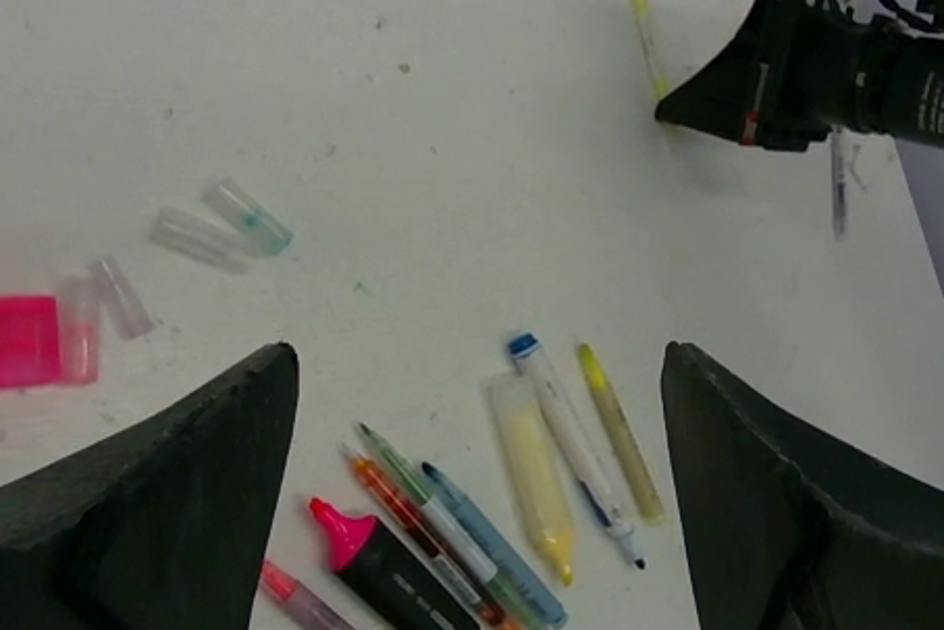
Question: I'd like the distance from the camera to the pink-and-black highlighter at pixel (387, 581). (in cm) Digits only.
Answer: 33.1

Question: The pink-and-black highlighter at pixel (387, 581) on the left side of the tool?
Answer: yes

